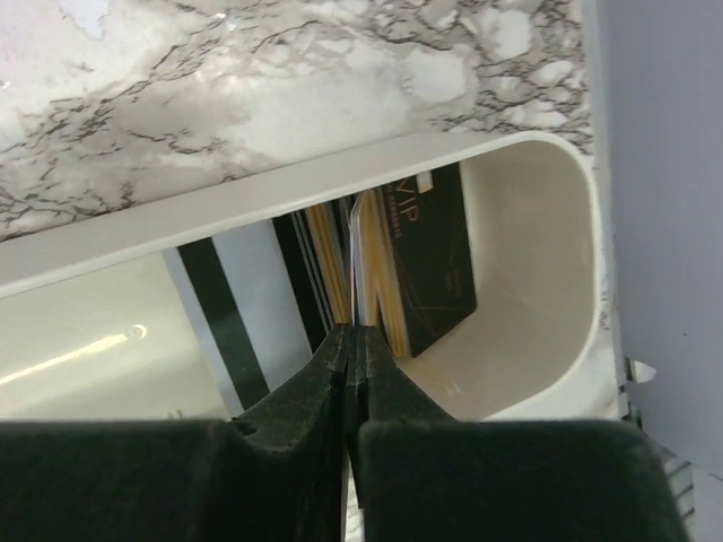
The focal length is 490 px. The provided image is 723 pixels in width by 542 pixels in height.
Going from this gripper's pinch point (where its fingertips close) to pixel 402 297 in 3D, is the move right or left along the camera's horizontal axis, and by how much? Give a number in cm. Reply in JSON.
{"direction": "right", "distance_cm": 2.1}

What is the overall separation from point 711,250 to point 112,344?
1.071ft

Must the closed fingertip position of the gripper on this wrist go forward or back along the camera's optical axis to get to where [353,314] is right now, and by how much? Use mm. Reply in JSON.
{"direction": "forward", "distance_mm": 69}

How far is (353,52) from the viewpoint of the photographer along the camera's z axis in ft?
0.67

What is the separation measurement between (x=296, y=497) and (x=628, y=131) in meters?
0.33

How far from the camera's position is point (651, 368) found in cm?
37.1

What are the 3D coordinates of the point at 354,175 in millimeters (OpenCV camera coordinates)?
(-2, -32, 166)

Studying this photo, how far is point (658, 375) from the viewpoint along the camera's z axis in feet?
1.20

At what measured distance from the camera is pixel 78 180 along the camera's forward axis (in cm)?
18.3

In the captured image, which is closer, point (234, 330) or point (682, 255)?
point (234, 330)

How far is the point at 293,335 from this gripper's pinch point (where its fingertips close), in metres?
0.08

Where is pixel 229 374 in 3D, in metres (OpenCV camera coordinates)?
(-0.058, 0.046, 0.218)

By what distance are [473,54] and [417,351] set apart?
142 mm

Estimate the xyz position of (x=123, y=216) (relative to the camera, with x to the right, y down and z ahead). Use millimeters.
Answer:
(-86, -20, 180)

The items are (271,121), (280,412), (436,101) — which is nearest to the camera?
(280,412)

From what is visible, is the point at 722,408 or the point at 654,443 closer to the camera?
the point at 722,408

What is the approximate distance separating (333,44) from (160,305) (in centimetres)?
12.8

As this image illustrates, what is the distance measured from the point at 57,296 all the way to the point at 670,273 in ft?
1.15

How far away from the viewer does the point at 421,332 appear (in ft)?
0.77

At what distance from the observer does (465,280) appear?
23.9 centimetres

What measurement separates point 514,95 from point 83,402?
0.780 ft

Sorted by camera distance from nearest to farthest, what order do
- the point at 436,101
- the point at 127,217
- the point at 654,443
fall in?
the point at 127,217, the point at 436,101, the point at 654,443

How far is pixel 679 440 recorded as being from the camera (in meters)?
0.37

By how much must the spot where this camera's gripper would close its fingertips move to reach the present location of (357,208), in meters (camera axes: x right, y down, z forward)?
(0.000, -0.046, 0.057)

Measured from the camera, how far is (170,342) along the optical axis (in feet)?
0.68

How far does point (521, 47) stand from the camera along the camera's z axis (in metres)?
0.23

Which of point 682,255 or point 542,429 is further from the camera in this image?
point 682,255
